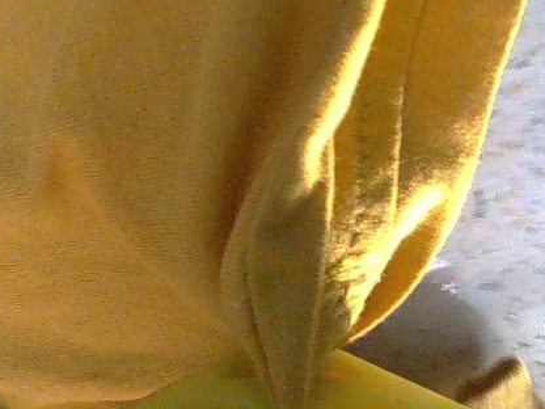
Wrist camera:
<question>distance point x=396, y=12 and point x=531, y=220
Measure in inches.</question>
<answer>about 2.8 in</answer>
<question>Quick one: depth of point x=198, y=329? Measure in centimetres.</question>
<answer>about 13.6 cm</answer>
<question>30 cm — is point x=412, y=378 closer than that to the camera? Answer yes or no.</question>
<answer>yes</answer>
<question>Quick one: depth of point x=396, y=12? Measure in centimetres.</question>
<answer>about 11.8 cm</answer>
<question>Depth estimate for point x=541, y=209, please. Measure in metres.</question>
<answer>about 0.140 m</answer>
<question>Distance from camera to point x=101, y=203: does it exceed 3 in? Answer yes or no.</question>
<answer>yes</answer>
